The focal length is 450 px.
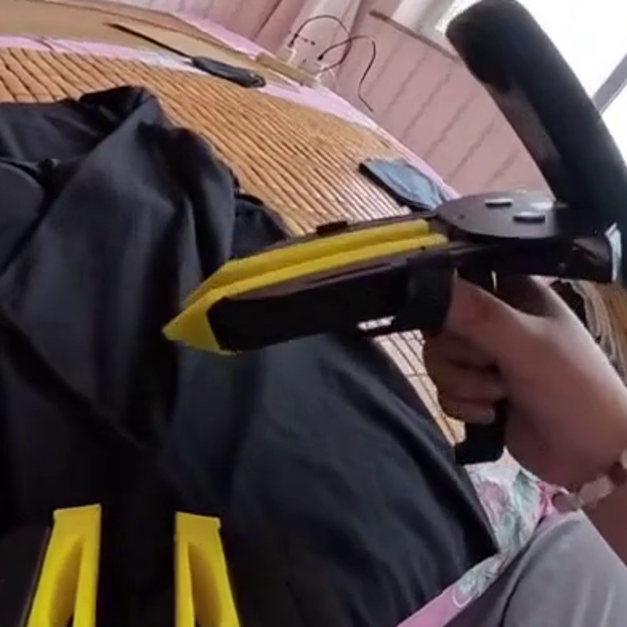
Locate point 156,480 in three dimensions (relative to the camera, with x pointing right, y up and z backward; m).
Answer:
(-0.074, -0.078, -0.196)

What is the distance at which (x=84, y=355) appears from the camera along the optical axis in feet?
0.75

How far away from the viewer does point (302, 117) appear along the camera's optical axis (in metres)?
1.02

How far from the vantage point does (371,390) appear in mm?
352

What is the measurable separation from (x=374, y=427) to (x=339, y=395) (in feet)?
0.11

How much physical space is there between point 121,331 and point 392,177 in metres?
0.75

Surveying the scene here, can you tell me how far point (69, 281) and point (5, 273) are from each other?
4.1cm

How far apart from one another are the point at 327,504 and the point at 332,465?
0.03m

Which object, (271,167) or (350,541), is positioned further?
(271,167)

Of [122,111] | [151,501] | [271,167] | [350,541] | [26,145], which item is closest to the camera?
[151,501]

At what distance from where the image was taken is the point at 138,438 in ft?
0.68

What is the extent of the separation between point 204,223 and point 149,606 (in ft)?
0.94

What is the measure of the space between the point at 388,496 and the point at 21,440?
229mm

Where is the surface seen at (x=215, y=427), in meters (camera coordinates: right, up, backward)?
(-0.053, -0.062, -0.242)

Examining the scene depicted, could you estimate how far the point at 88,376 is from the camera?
0.721 ft

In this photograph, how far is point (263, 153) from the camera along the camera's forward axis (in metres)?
0.68

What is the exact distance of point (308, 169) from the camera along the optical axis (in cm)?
72.5

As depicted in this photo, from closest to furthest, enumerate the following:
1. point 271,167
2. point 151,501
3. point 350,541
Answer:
point 151,501
point 350,541
point 271,167

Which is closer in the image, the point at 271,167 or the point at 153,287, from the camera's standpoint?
the point at 153,287

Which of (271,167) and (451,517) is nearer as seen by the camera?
(451,517)

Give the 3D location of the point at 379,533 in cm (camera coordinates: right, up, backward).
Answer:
(4.7, -12.8, -26.2)

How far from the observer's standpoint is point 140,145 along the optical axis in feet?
1.49

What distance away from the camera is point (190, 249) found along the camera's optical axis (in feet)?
1.09
